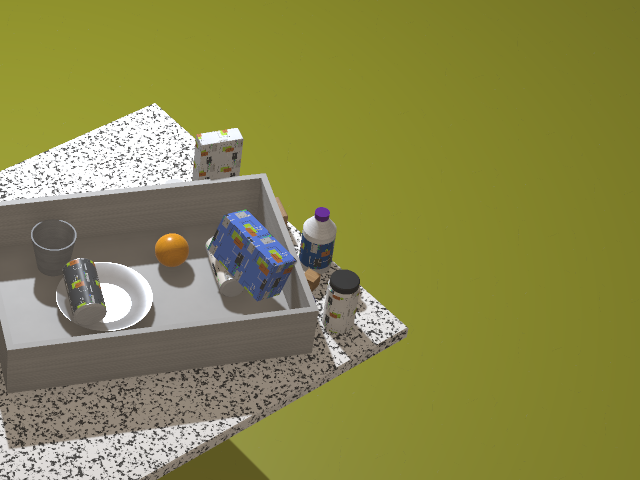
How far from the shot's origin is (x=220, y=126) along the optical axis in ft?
18.04

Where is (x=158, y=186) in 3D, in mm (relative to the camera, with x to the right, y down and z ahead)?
(-328, -109, 3966)

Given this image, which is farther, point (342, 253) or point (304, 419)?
point (342, 253)

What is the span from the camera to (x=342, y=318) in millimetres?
3854

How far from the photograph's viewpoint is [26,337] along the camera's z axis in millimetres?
3784

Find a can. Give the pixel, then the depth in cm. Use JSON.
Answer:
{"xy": [84, 291], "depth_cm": 377.0}

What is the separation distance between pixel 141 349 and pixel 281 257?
0.34 m

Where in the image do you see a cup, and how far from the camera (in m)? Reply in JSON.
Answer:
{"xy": [53, 245], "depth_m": 3.941}

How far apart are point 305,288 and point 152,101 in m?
1.86

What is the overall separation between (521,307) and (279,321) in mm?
1487

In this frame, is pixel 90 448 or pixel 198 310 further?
pixel 198 310

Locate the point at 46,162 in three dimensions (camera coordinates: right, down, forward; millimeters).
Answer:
(-582, -165, 4158)

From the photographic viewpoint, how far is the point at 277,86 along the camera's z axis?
5656 millimetres

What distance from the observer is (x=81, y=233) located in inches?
156.98

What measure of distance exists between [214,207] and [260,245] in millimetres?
238

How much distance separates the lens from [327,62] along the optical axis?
5.76 m

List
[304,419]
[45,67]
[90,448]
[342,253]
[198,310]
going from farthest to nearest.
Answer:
1. [45,67]
2. [342,253]
3. [304,419]
4. [198,310]
5. [90,448]

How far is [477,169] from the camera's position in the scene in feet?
18.01

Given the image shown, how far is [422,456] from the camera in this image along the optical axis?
4.70m
